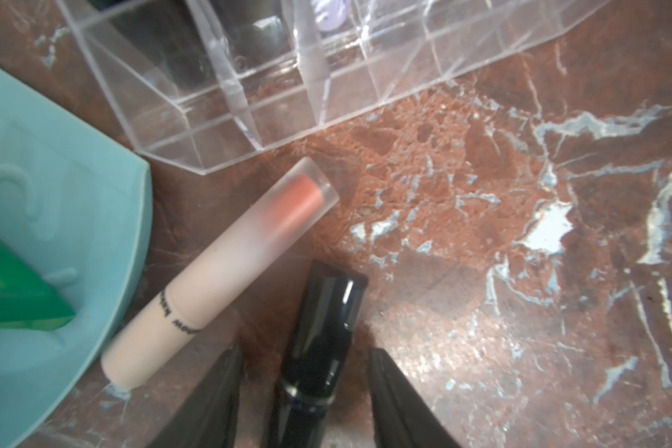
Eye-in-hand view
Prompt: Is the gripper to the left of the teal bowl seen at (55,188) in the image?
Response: no

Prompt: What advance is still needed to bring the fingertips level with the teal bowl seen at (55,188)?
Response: About 2.9 cm.

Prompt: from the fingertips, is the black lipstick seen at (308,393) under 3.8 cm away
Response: yes

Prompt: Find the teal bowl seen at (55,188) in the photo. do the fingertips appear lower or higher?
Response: Lower.

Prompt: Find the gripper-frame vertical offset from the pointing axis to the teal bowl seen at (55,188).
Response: 5.3 cm up.

